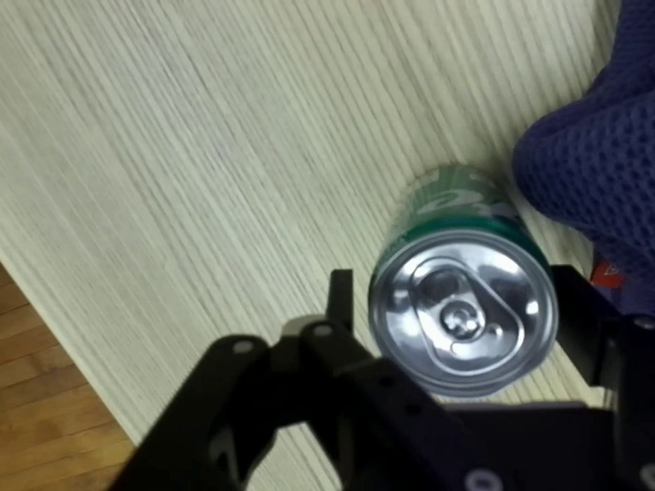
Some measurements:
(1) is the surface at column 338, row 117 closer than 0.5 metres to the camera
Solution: yes
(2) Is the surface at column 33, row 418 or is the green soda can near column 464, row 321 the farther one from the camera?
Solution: The surface at column 33, row 418, I'd say.
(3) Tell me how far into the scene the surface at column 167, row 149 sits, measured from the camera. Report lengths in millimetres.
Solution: About 254 millimetres.
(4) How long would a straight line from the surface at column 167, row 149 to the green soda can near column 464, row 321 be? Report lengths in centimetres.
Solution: 18 centimetres
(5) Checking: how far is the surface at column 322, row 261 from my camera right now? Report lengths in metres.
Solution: Looks like 0.26 metres.
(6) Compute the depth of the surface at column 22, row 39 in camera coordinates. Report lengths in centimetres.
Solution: I'd estimate 25 centimetres.
